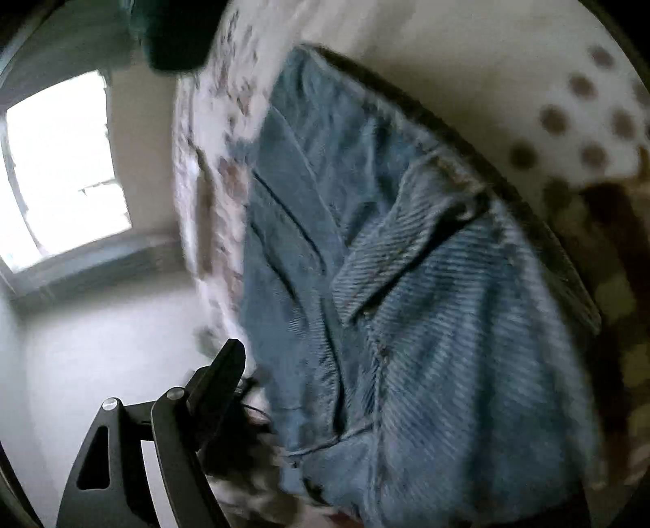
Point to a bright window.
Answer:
(61, 171)

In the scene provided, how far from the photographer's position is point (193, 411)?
2.58 inches

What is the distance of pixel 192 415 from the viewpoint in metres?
0.065
